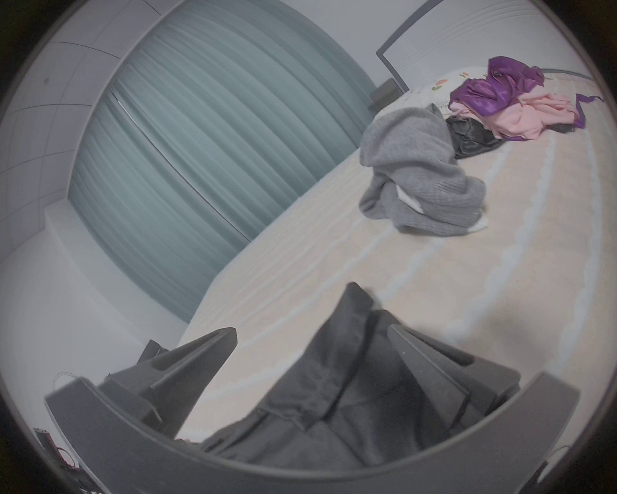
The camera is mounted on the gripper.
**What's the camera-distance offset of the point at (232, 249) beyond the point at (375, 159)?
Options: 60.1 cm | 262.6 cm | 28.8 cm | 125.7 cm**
125.7 cm

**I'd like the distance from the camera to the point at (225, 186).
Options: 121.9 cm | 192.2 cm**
121.9 cm

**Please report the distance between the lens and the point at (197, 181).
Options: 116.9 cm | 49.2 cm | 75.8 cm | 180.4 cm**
116.9 cm

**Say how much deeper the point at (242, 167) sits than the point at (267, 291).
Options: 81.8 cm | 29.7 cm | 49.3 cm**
81.8 cm

